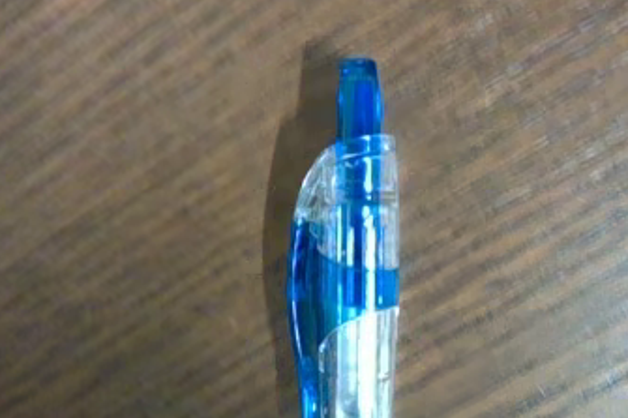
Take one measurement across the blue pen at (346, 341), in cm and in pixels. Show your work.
Actual span ≈ 1.5 cm
Edge pixels: (293, 341), (394, 341)
Span in pixels = 394 - 293 = 101 px
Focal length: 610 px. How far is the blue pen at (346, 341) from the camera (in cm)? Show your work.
Distance from the camera = focal length × actual span / span in pixels = 610 × 1.5 / 101 = 9.1 cm
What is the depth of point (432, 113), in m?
0.087
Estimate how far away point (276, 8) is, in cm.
8.6
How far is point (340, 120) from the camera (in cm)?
8.6
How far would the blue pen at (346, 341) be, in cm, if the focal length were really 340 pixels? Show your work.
Distance from the camera = focal length × actual span / span in pixels = 340 × 1.5 / 101 = 5.0 cm
